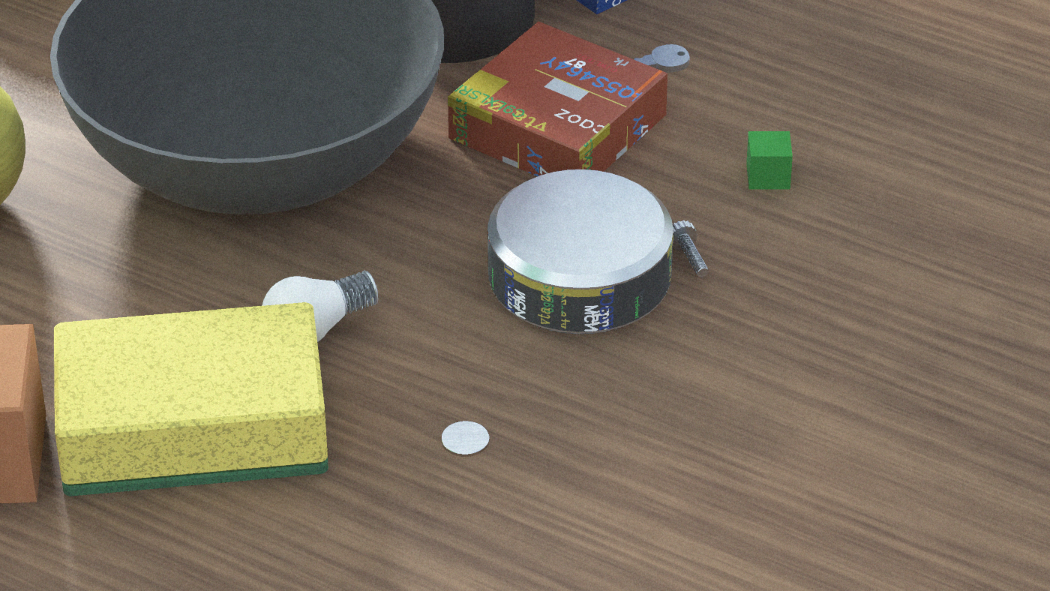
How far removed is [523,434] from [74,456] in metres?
0.195

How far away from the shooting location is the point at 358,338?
1.345m

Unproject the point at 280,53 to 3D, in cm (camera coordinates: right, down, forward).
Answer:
(-12.2, -12.1, 148.5)

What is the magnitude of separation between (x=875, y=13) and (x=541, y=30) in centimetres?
18.4

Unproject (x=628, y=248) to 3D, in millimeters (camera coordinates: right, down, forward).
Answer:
(47, -21, 1339)

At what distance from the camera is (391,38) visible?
1458 millimetres

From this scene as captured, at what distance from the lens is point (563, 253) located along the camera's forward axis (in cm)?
133.6

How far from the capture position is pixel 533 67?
1.458 m

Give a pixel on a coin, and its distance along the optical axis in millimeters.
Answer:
(465,439), 1291 millimeters

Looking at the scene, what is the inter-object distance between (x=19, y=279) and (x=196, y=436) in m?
0.171

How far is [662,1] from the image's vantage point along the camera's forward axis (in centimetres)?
154.9

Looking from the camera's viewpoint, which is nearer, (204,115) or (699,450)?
(699,450)

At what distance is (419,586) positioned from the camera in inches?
48.28

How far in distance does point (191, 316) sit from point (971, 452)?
34.6cm

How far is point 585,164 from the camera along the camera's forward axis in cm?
141.8

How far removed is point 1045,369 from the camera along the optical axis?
1328mm

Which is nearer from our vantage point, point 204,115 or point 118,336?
point 118,336

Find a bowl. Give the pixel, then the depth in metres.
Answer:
(247, 93), 1.478 metres
